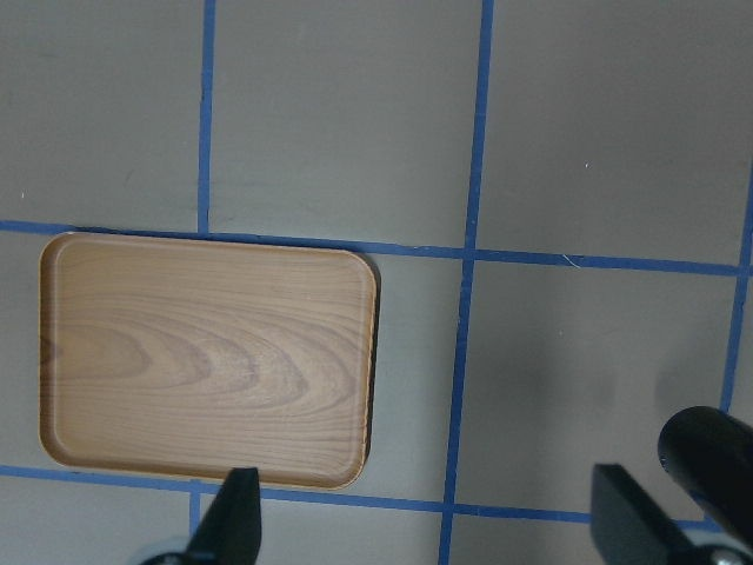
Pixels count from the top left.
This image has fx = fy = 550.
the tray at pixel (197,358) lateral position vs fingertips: Left 19 cm
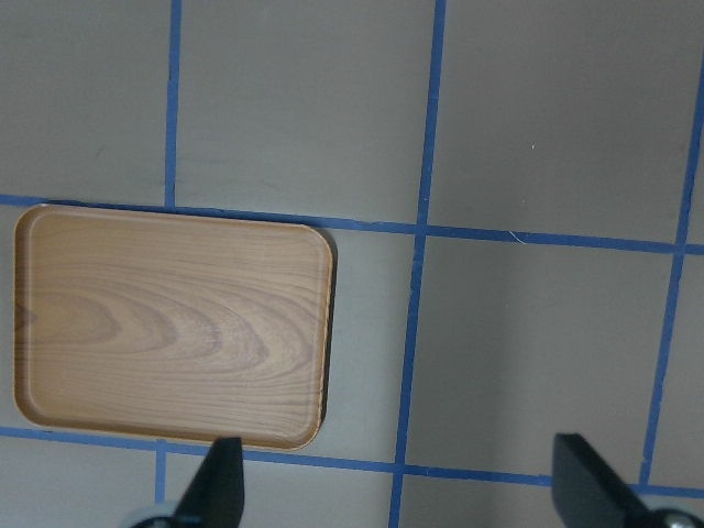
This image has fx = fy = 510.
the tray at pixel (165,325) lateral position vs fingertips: Left 20 cm
